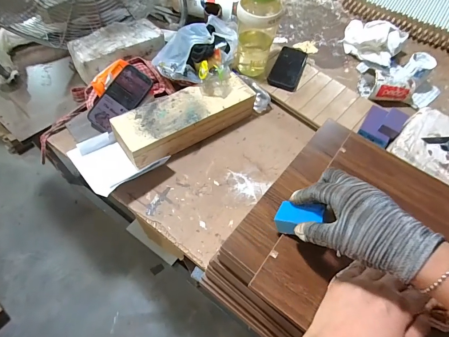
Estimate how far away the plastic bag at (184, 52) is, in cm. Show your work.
Edge pixels: (161, 74), (235, 29)
Actual size across the line of sight ≈ 21.9 cm
Size in pixels = √((235 − 161)² + (74 − 29)²) = 87 px
Focal length ≈ 290 px
Distance = focal length × actual size ÷ size in pixels = 290 × 21.9 ÷ 87 = 73.0 cm
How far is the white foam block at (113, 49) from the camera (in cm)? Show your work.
Edge pixels: (73, 64), (160, 30)
Actual size across the line of sight ≈ 24.1 cm
Size in pixels = √((160 − 73)² + (64 − 30)²) = 93 px
Distance = focal length × actual size ÷ size in pixels = 290 × 24.1 ÷ 93 = 75.2 cm
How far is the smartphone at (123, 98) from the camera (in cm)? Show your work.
Edge pixels: (142, 72), (95, 129)
Actual size across the line of sight ≈ 17.2 cm
Size in pixels = √((142 − 95)² + (129 − 72)²) = 74 px
Distance = focal length × actual size ÷ size in pixels = 290 × 17.2 ÷ 74 = 67.4 cm
